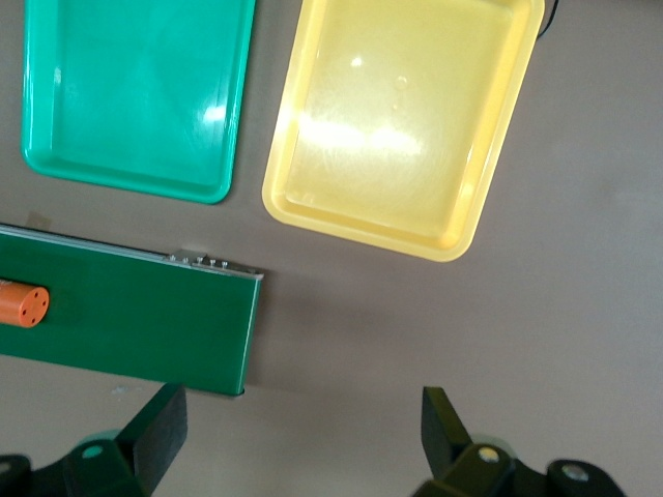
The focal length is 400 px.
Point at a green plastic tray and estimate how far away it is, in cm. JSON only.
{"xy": [135, 82], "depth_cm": 48.4}
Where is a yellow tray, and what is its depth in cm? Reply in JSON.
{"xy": [401, 90], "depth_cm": 48.7}
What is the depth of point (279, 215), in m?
0.489
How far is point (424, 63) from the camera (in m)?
0.481
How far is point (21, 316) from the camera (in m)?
0.430
